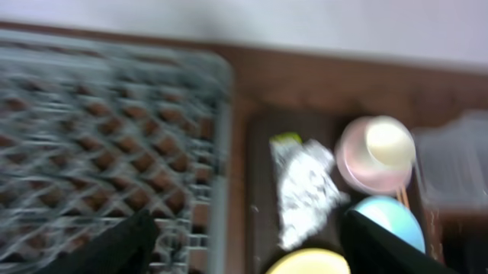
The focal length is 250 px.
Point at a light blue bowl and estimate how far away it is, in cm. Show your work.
Pixel: (380, 208)
Edge pixels: (366, 199), (422, 234)
Apparent size = sqrt((422 - 366)^2 + (234 - 199)^2) = 66 px
True size ≈ 10.0 cm
Distance = focal length * true size / apparent size = 250 * 10.0 / 66 = 37.9 cm
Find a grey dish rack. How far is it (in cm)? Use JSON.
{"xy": [116, 106], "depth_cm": 38.0}
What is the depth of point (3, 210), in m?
0.315
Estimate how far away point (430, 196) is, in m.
0.430
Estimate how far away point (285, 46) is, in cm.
48.3
